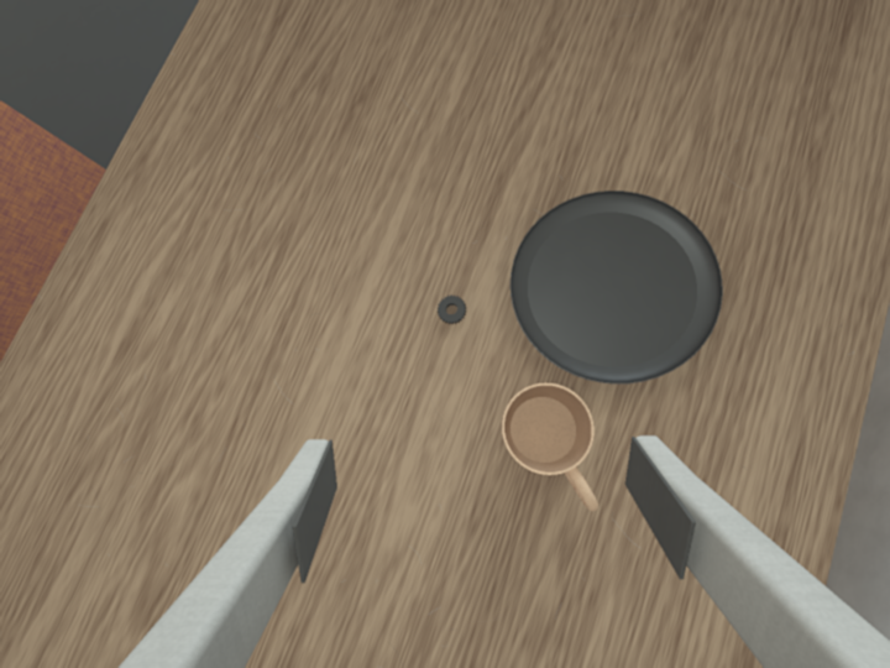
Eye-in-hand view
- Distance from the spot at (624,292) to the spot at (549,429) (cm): 16.3cm
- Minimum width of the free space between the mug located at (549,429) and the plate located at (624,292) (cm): 2.5cm
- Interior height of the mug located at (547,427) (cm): 6.6cm
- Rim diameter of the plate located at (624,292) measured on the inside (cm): 20.6cm
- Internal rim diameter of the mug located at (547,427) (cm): 7.3cm
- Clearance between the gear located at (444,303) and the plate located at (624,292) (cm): 4.9cm
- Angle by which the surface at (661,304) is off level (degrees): 0°
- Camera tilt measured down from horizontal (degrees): 74°
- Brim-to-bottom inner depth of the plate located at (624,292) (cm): 1.3cm
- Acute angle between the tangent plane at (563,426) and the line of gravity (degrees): 90°
